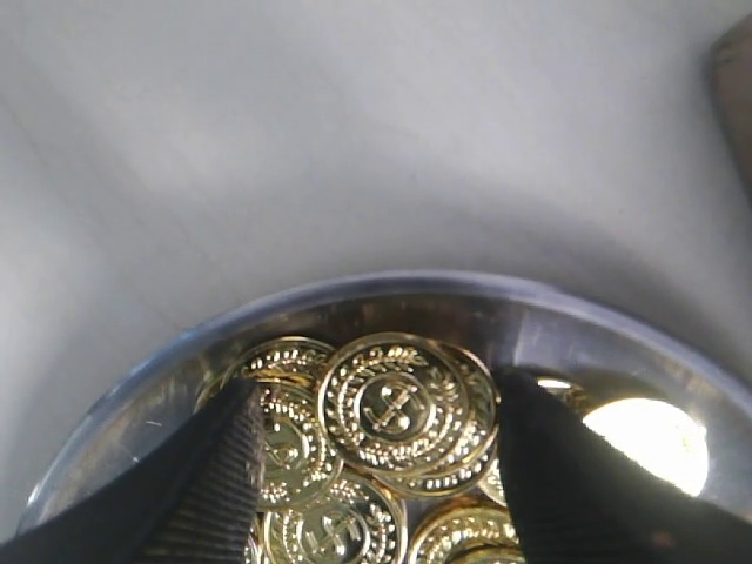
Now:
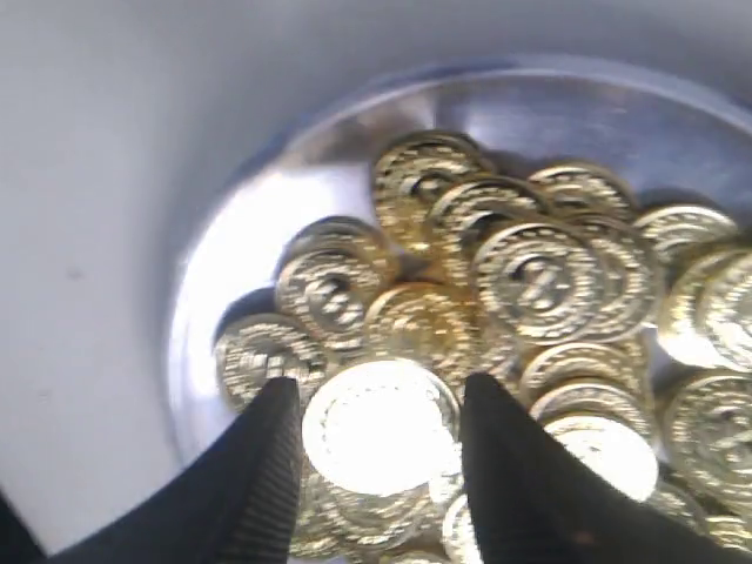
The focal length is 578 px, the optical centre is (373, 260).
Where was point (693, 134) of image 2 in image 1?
[500, 315]
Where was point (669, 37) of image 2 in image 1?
[450, 222]
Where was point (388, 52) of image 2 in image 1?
[179, 292]
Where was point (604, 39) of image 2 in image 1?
[389, 237]
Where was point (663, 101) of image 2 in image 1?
[460, 289]
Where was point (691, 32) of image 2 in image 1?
[470, 213]
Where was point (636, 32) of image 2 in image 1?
[417, 224]
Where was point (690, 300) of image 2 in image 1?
hidden
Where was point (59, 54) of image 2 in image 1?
out of view
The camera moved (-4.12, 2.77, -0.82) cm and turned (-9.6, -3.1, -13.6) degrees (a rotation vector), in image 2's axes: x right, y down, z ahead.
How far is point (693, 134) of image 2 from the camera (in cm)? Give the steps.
In image 1: (500, 315)
Lens distortion: small
With the camera's turn undone = (500, 315) rotated by (9.6, 3.1, 13.6) degrees = (527, 251)
Parallax in x = 527 - 693 = -166 px
Pixels from centre = 527 - 373 = 154 px
Depth = (focal length * move right - pixels from centre * move ahead) / parallax = (578 * (-4.12) - 154 * (-0.82)) / (-166) = (-2381.36 - (-126.28)) / (-166) = -2255.08 / (-166) = 13.6 cm
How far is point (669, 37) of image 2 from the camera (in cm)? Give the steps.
In image 1: (450, 222)
Lens distortion: small
With the camera's turn undone = (450, 222) rotated by (9.6, 3.1, 13.6) degrees = (503, 147)
Parallax in x = 503 - 669 = -166 px
Pixels from centre = 503 - 373 = 130 px
Depth = (focal length * move right - pixels from centre * move ahead) / parallax = (578 * (-4.12) - 130 * (-0.82)) / (-166) = (-2381.36 - (-106.6)) / (-166) = -2274.76 / (-166) = 13.7 cm
